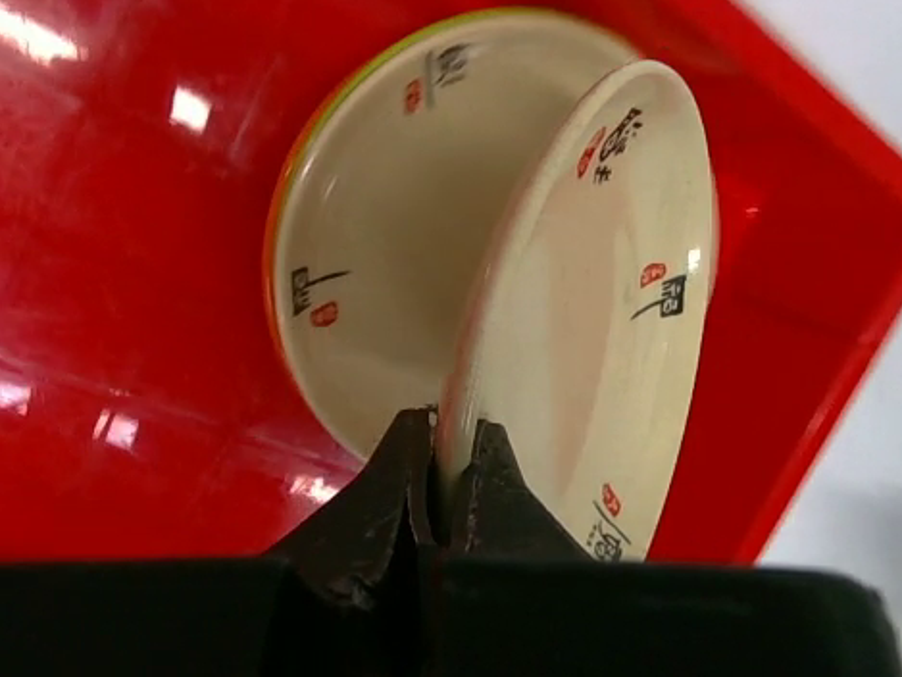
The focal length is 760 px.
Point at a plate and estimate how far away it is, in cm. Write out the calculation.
Position in the image: (400, 177)
Opposite edges: (298, 388), (517, 11)
Size in the image = √((517 - 298)² + (388 - 11)²) = 436 px
Actual size ≈ 12.2 cm
Depth = focal length × actual size / size in the image = 760 × 12.2 / 436 = 21.3 cm
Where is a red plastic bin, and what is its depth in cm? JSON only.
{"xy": [81, 395], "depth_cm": 23.4}
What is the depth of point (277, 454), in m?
0.27
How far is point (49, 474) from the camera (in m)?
0.24
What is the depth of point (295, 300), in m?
0.21
